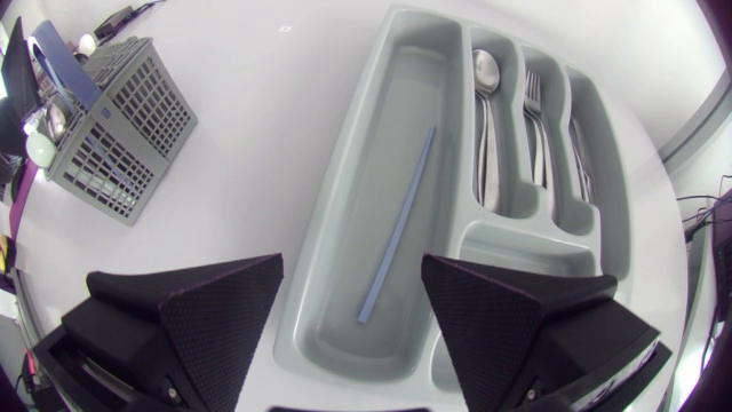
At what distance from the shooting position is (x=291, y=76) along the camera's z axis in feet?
0.89

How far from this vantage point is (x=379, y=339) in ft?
0.52

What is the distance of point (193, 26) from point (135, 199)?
400mm

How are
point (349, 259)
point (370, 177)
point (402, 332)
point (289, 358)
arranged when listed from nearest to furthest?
point (289, 358) → point (402, 332) → point (349, 259) → point (370, 177)

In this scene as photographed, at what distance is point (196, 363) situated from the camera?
44mm

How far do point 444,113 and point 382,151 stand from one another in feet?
0.25

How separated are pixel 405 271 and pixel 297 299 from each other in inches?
3.11

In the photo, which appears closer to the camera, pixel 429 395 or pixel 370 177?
pixel 429 395

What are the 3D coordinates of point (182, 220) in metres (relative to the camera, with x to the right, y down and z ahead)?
(-0.157, 0.025, 0.198)

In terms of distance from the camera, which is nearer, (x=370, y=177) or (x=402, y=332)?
(x=402, y=332)

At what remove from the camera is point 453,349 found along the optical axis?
0.08 metres

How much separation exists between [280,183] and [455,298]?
6.73 inches

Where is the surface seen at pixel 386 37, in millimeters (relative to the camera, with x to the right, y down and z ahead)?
(29, -147, 213)

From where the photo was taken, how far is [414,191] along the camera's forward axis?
202mm

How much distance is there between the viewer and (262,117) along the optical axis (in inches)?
9.62

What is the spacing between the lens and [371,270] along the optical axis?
7.04 inches

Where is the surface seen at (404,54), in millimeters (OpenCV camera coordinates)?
(59, -166, 277)

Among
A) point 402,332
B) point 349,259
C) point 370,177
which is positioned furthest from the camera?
point 370,177

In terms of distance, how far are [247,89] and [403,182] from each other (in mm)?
204

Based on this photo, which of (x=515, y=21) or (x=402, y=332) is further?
(x=515, y=21)

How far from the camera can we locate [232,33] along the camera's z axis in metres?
0.33

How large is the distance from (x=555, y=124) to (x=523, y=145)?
0.252ft

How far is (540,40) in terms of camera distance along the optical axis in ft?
1.10
